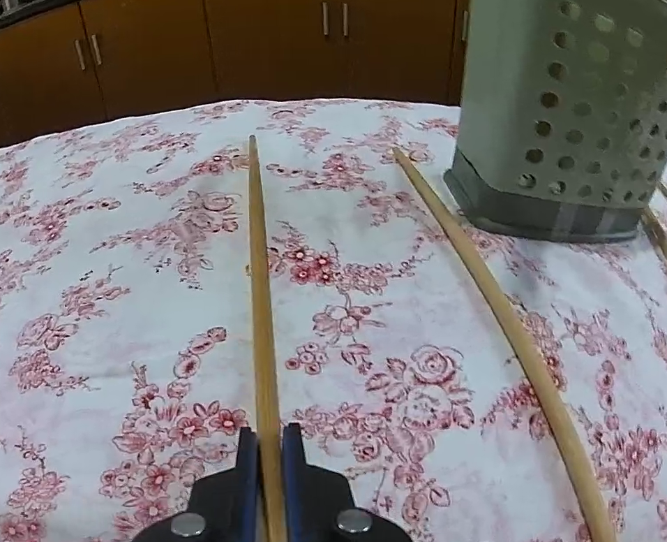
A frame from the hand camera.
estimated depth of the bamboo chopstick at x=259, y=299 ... 0.17 metres
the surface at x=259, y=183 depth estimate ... 0.23 metres
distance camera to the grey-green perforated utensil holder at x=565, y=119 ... 0.17 metres
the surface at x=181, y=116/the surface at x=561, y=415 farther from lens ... The surface at x=181, y=116
